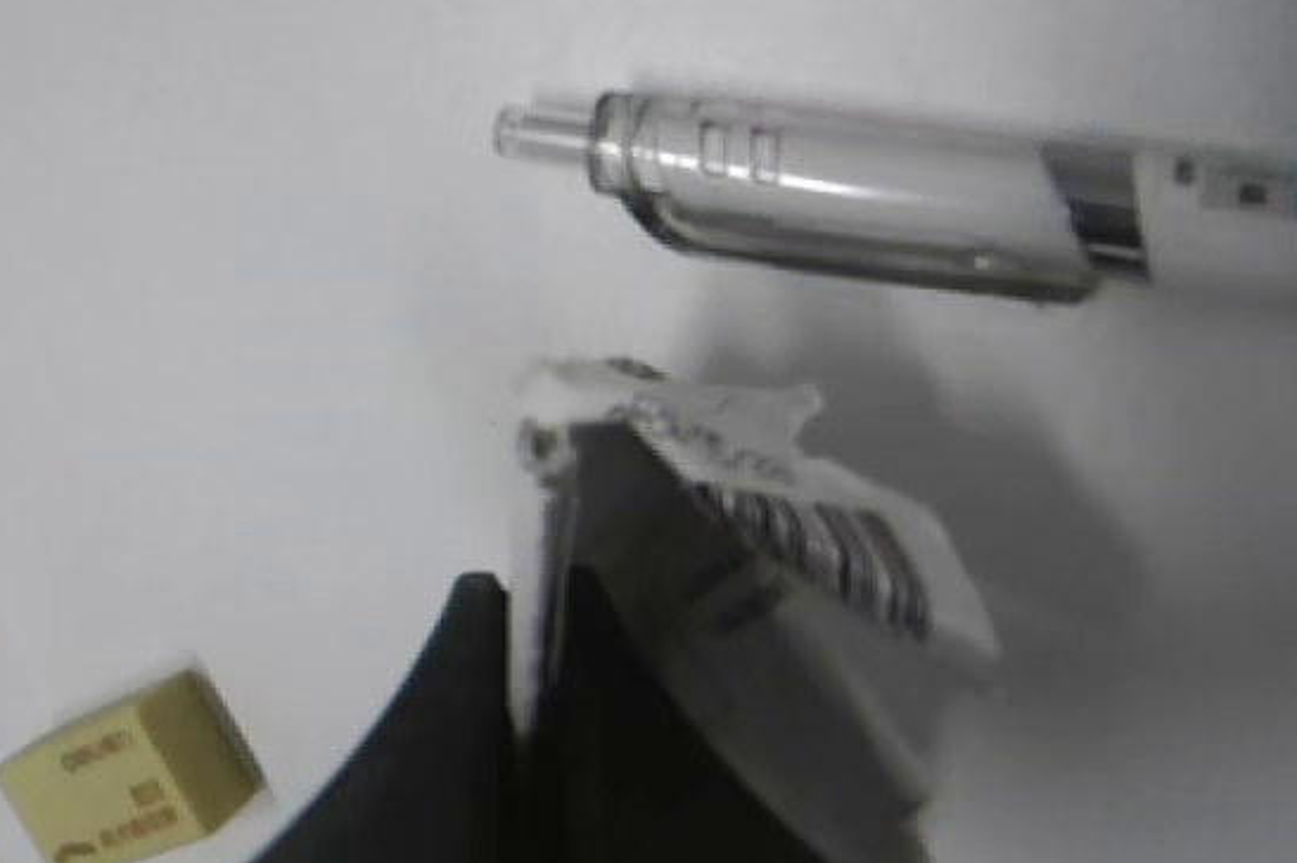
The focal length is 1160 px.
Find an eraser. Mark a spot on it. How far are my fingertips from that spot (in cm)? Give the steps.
Where the fingertips would meet: pixel (531, 660), depth ≈ 12.1 cm
Eraser: pixel (131, 776), depth ≈ 15.9 cm
Forward = object depth - fingertip depth = 15.9 - 12.1 = 3.8 cm
Right of the fingertips ≈ -5.5 cm
Down from the fingertips ≈ 2.3 cm
Straight-line distance = sqrt(forward^2 + right^2 + down^2) = sqrt(3.8^2 + (-5.5)^2 + 2.3^2) = 7.1 cm
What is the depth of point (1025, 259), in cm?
10.8
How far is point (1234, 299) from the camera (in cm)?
10.7
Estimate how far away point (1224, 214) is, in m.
0.10
